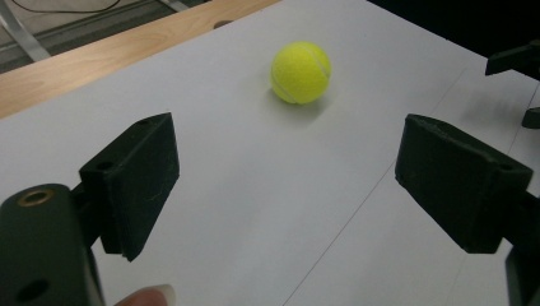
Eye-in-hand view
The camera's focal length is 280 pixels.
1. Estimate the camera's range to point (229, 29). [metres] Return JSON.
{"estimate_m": 0.398}
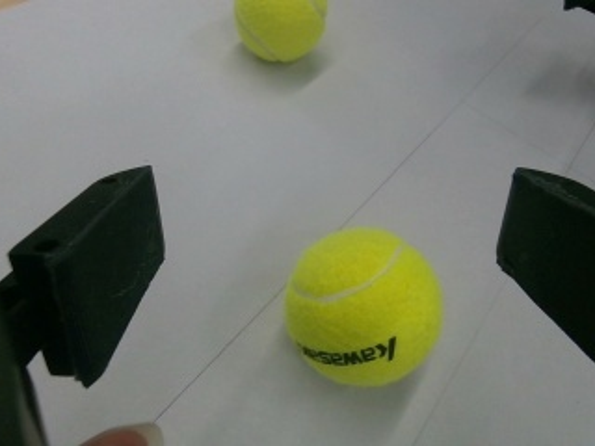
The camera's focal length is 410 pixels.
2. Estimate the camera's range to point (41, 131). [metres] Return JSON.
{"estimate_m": 0.244}
